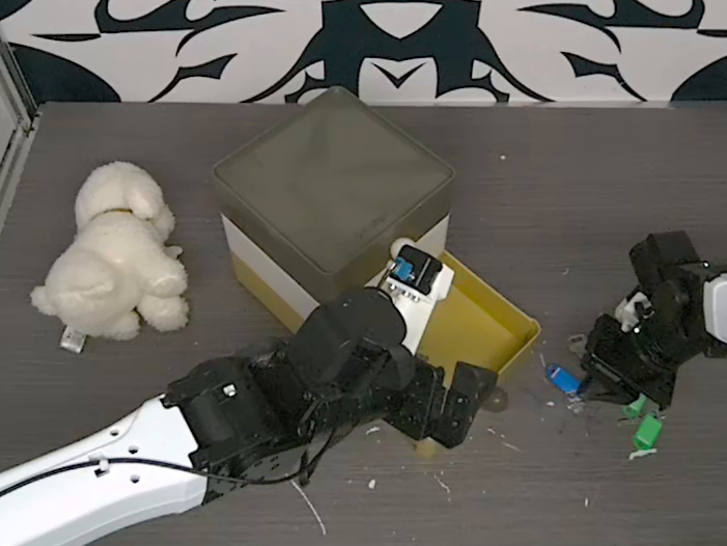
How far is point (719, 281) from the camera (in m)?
0.678
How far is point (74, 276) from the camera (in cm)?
89.8
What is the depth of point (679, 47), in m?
1.194
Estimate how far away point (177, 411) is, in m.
0.512
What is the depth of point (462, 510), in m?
0.852
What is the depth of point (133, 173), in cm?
101.4
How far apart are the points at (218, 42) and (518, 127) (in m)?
0.483
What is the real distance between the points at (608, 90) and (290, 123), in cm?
58.9
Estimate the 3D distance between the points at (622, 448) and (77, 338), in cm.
65.2
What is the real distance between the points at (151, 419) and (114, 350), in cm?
48.0
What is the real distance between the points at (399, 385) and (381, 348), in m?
0.052
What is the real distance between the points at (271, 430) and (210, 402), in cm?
4.5
